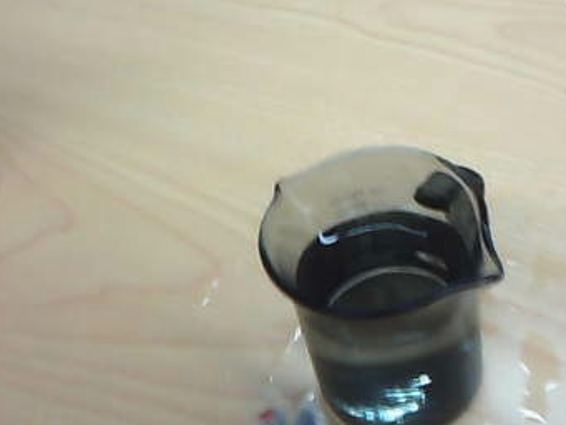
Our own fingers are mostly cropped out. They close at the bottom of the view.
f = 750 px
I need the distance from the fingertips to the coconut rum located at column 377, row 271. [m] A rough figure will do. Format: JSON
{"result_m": 0.12}
